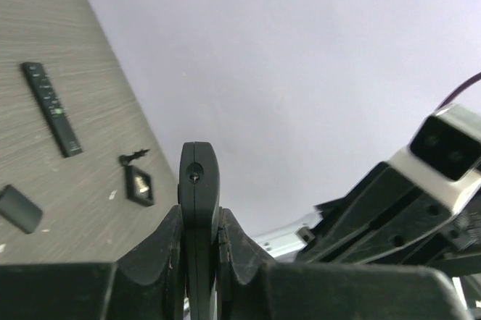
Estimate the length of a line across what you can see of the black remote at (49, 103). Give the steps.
Actual size ≈ 15.1 cm
Edges: (29, 62), (74, 155)
Size in the image = √((74 - 29)² + (155 - 62)²) = 103 px
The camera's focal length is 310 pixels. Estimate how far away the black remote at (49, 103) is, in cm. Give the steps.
Distance from the camera = focal length × actual size / size in the image = 310 × 15.1 / 103 = 45.4 cm
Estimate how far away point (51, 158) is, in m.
0.459
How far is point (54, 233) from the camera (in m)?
0.419
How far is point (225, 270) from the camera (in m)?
0.076
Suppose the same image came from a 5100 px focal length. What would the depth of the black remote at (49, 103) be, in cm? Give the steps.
Distance from the camera = focal length × actual size / size in the image = 5100 × 15.1 / 103 = 747.7 cm
